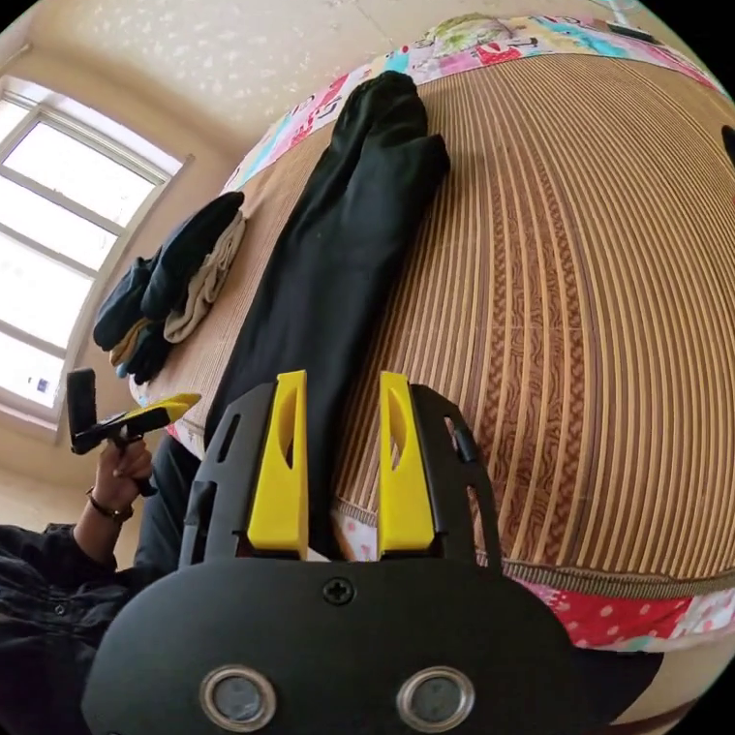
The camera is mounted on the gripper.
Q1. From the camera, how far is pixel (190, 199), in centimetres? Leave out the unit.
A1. 129.0

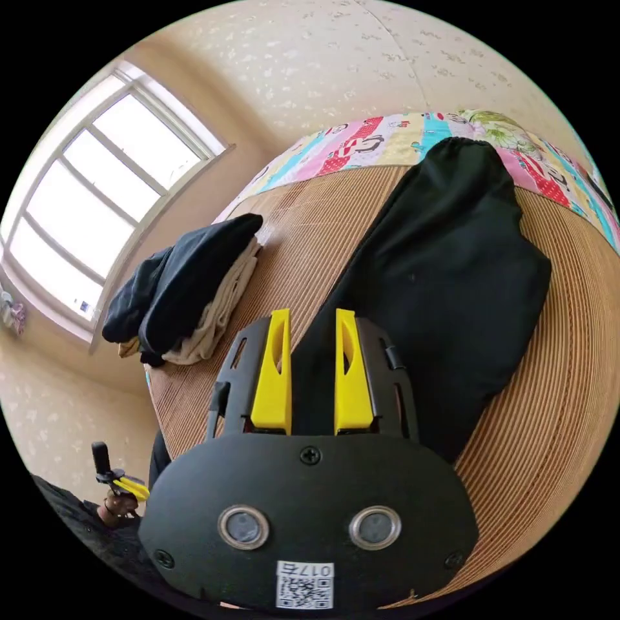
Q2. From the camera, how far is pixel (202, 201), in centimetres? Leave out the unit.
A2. 105.5

